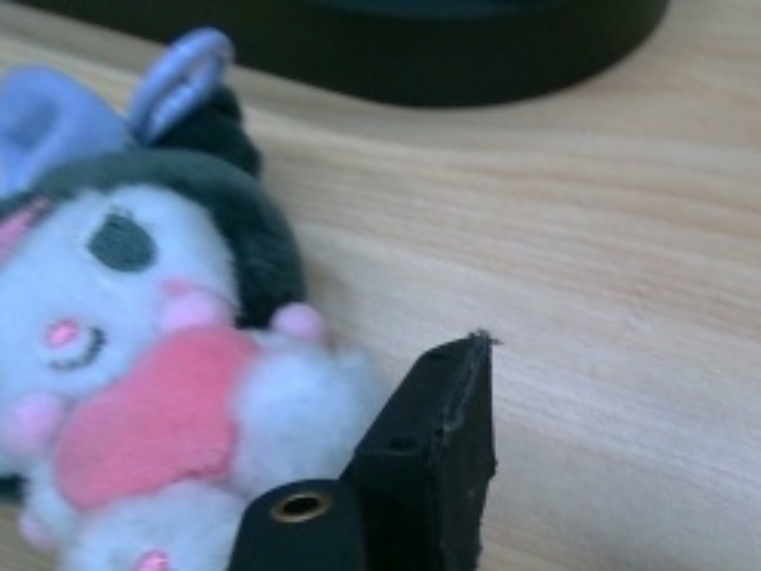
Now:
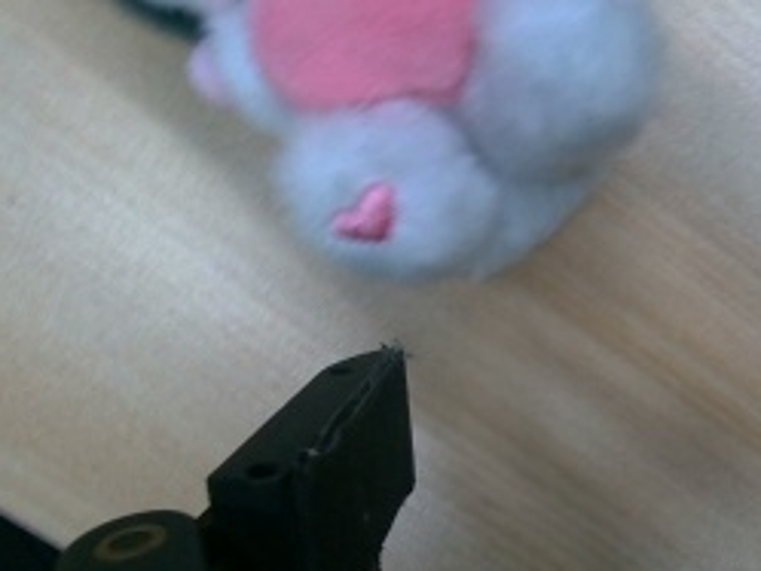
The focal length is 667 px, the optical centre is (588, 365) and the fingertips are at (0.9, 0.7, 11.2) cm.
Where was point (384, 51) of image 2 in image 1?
[159, 446]
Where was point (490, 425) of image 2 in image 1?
out of view
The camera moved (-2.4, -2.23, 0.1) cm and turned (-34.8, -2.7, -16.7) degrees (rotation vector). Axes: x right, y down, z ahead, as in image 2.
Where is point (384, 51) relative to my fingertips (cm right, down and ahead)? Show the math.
In image 1: (159, 446)
Lens distortion: small
Corrected for the turn = (159, 446) rotated by (34.8, 2.7, 16.7) degrees = (188, -132)
Shift in x = 188 - 384 = -196 px
Pixels from centre = 188 - 588 = -400 px
Depth = (focal length * move right - pixels from centre * move ahead) / shift = (667 * (-2.4) - (-400) * 0.1) / (-196) = (-1600.8 - (-40)) / (-196) = -1560.8 / (-196) = 8.0 cm
Right of the camera = (x - centre x) * depth / focal length = (384 - 588) * 8.0 / 667 = -2.4 cm
Down from the camera = (y - centre y) * depth / focal length = (51 - 365) * 8.0 / 667 = -3.8 cm
Offset = (right, down, depth) - fingertips = (-2.4, -3.8, 8.0) - (0.9, 0.7, 11.2) = (-3.3, -4.5, -3.2) cm
Would the fingertips close on that exact spot? no
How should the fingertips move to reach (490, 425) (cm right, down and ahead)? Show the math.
In image 1: out of view, so can't triangulate
Estimated depth: about 12.8 cm
Right of the camera = (x - centre x) * depth / focal length = (490 - 588) * 12.8 / 667 = -1.9 cm
Down from the camera = (y - centre y) * depth / focal length = (425 - 365) * 12.8 / 667 = 1.2 cm
Offset = (right, down, depth) - fingertips = (-1.9, 1.2, 12.8) - (0.9, 0.7, 11.2) = (-2.8, 0.5, 1.6) cm
Would the fingertips close on that exact spot? maybe
